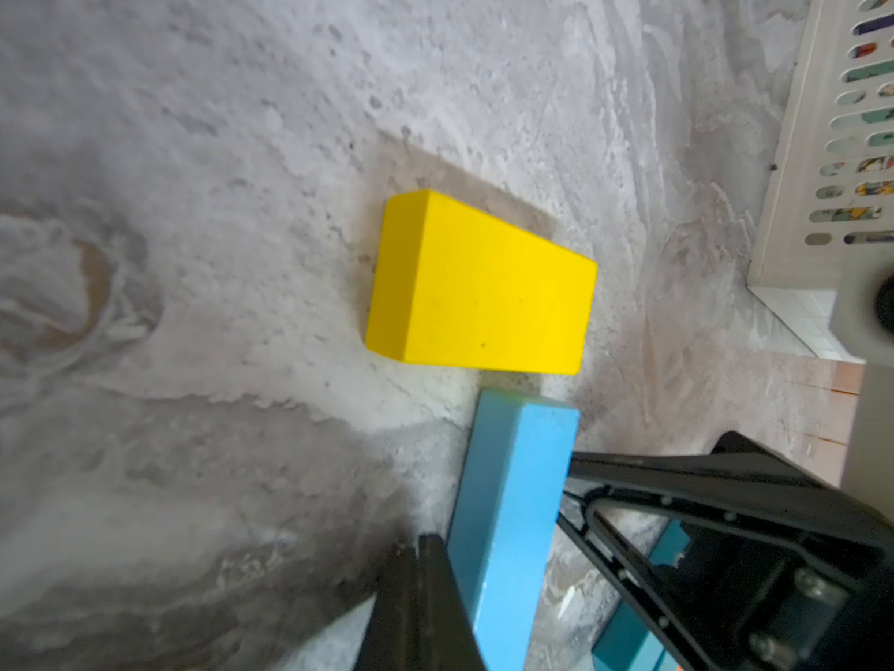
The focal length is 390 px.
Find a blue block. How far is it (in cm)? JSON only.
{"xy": [525, 429], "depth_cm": 9.3}
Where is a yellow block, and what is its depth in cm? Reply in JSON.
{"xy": [482, 297], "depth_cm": 8.0}
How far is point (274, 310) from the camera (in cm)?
7.0
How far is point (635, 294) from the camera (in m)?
0.15
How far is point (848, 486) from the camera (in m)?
0.12
